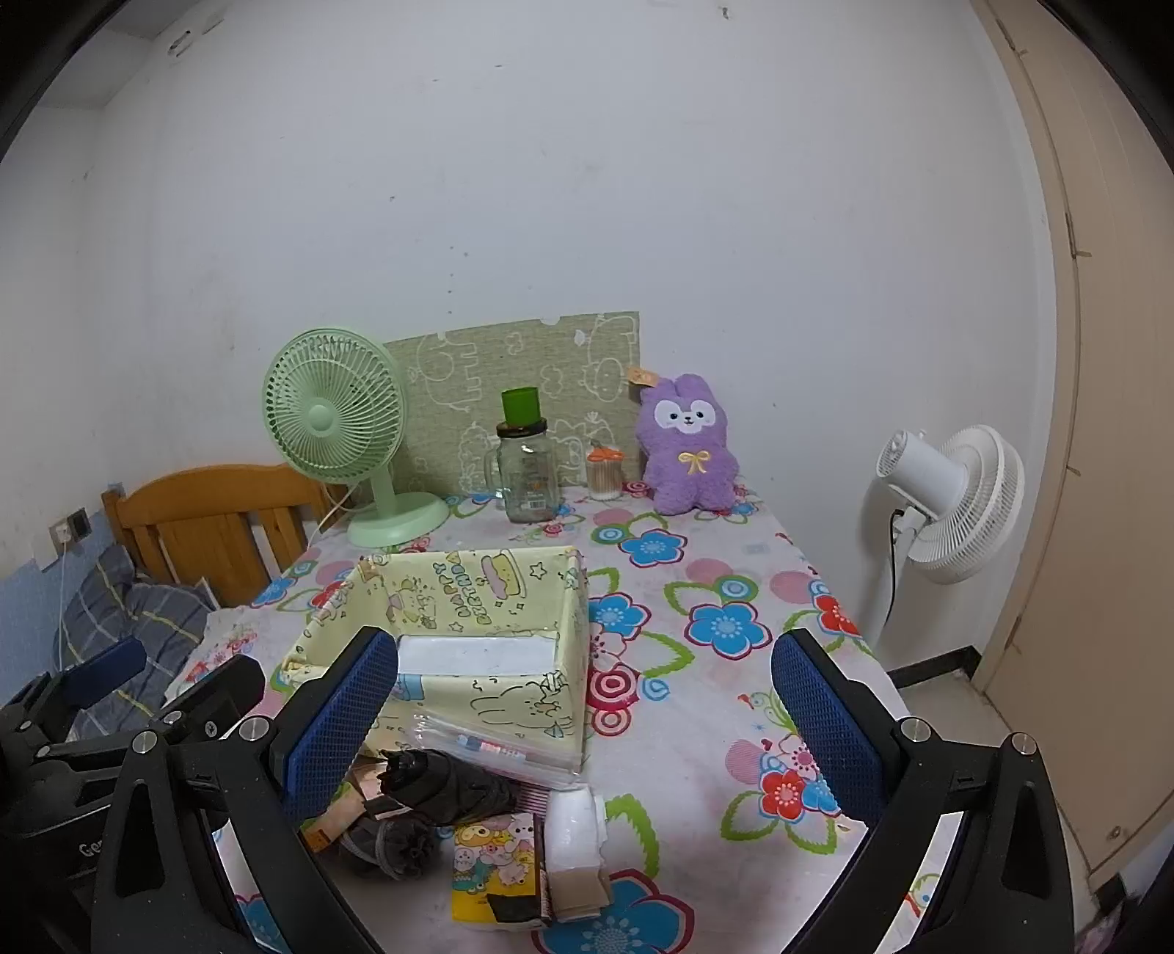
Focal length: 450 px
A vertical line sweeps across the photo from right to left. Which does it reach last, the purple plush at (690, 468) or the white floor fan at (963, 492)?
A. the purple plush B. the white floor fan
Answer: A. the purple plush
Sliding the camera sideways to get the white floor fan at (963, 492) out of the shot quickest, which way should it move, left or right?
A. left B. right
Answer: A. left
